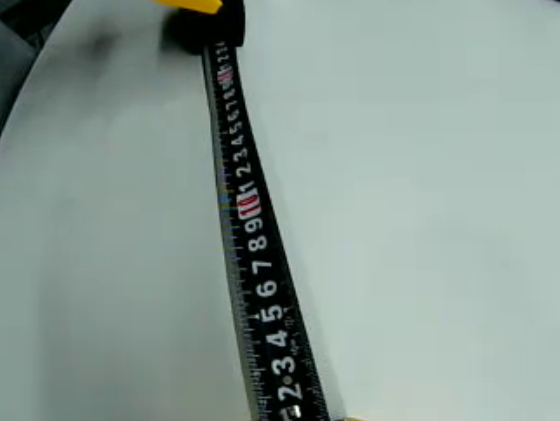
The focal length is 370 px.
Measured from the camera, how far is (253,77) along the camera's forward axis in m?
0.222

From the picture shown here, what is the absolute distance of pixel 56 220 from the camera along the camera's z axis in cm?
17.8

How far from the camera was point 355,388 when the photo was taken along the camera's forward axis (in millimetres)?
125

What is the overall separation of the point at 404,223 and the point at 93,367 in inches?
6.04

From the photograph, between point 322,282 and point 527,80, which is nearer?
point 322,282

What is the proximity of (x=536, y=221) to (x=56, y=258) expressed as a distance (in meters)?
0.247

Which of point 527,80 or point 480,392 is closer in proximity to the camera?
point 480,392

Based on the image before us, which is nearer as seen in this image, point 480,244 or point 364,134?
point 480,244

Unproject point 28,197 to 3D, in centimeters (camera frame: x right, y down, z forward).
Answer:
(-15.6, -1.1, 19.0)

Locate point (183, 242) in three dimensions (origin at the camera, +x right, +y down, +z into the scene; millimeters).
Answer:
(-44, 14, 163)

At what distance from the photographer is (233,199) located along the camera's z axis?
0.515 ft

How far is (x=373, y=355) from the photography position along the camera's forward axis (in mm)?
131

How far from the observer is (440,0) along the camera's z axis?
26.7 cm

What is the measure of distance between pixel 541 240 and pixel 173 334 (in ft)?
0.584

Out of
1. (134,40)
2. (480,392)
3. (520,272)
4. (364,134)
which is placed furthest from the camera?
(134,40)

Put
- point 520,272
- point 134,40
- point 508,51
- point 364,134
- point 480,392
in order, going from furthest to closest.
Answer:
point 134,40, point 508,51, point 364,134, point 520,272, point 480,392

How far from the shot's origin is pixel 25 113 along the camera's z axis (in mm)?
240

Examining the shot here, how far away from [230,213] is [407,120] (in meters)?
0.111

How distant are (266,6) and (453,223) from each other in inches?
9.01

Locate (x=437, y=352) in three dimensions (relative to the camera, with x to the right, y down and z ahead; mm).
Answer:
(62, 56, 129)

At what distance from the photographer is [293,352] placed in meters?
0.112

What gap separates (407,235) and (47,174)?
8.24 inches

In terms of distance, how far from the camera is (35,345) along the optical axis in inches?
5.56
